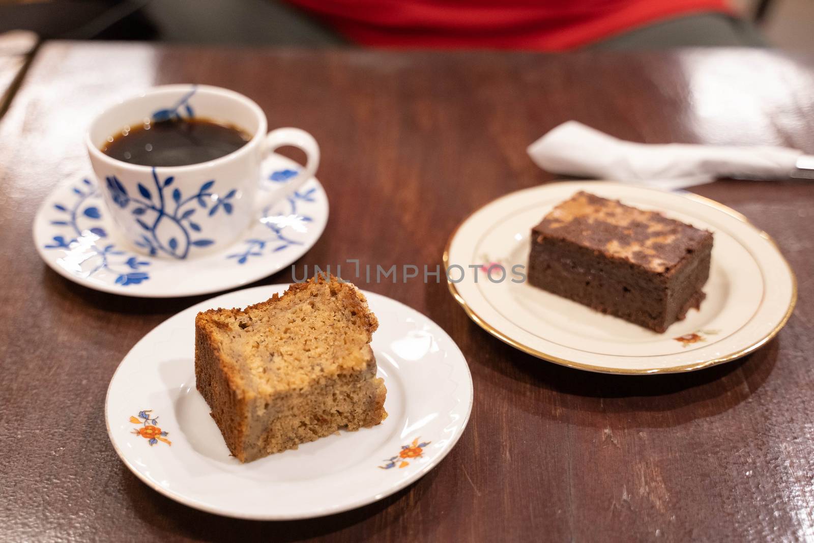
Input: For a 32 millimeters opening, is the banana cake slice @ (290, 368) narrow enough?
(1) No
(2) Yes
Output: (1)
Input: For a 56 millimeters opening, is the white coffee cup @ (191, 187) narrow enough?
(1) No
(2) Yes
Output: (1)
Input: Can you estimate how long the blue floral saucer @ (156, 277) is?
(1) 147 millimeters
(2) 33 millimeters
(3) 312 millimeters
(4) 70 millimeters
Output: (1)
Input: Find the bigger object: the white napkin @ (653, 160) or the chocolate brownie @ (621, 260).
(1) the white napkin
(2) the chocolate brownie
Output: (1)
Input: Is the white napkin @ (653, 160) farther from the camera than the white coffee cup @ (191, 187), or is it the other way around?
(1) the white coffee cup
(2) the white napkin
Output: (2)
